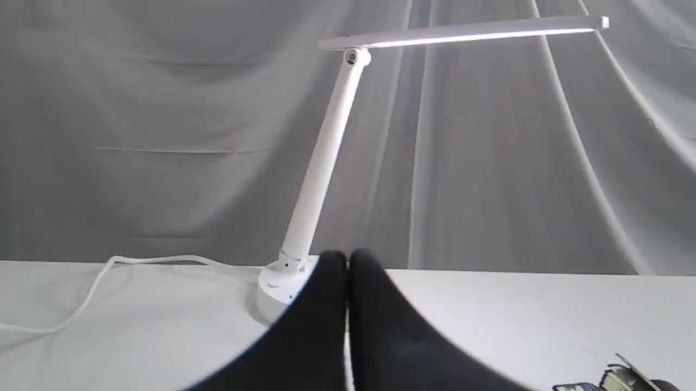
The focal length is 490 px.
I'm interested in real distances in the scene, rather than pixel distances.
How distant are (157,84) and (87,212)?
397mm

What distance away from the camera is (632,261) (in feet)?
5.110

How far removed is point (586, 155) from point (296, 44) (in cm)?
92.7

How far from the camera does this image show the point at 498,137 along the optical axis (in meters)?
1.452

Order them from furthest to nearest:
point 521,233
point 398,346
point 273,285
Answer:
point 521,233, point 273,285, point 398,346

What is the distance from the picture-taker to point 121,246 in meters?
1.351

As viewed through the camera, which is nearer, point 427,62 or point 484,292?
point 484,292

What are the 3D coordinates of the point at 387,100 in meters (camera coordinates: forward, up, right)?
(1.442, 0.197, 0.132)

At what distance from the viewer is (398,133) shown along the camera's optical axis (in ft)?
4.800

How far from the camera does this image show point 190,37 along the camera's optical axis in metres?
1.290

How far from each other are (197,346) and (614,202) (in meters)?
1.416

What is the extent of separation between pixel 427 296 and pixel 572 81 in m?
1.058

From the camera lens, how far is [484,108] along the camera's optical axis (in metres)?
1.434

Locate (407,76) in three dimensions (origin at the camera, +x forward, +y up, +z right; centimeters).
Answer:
(143.9, 26.5, 19.1)

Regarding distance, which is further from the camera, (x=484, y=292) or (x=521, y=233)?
(x=521, y=233)

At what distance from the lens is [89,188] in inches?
52.22

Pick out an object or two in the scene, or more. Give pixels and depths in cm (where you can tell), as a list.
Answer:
- lamp [321, 163]: 57.4 cm
- fan [620, 377]

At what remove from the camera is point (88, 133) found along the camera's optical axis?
1.304 metres
